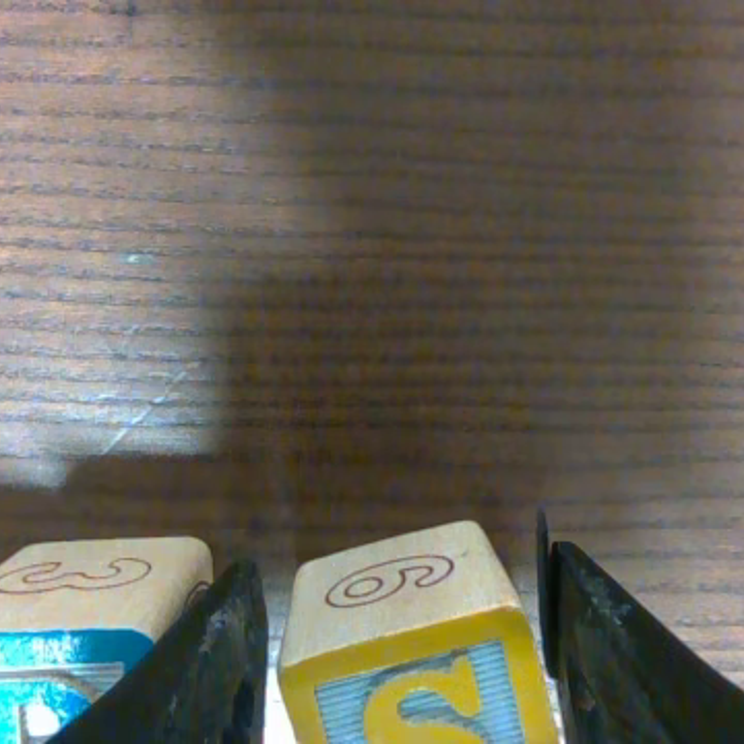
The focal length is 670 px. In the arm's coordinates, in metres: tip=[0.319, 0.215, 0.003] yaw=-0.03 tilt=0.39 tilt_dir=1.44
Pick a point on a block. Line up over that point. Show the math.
Block: at (408, 660)
Going straight down, the gripper lands at: (389, 615)
Error right in the image: about 0.001 m
Error up in the image: about 0.002 m
Image right, in the arm's axes = (cos(yaw), sin(yaw)) = (cos(-0.03), sin(-0.03)) = (1.000, -0.030)
Image up, in the arm's axes = (-sin(yaw), cos(yaw)) = (0.030, 1.000)
Move = error right * image right + error up * image up = 0.001 * (1.000, -0.030) + 0.002 * (0.030, 1.000) = (0.001, 0.002) m
Target = tip + move = (0.319, 0.215) + (0.001, 0.002) = (0.320, 0.217) m
Distance to move = sqrt(0.001^2 + 0.002^2) = 0.002 m
Lined up already (within 0.02 m)? 0.002 < 0.02, so yes
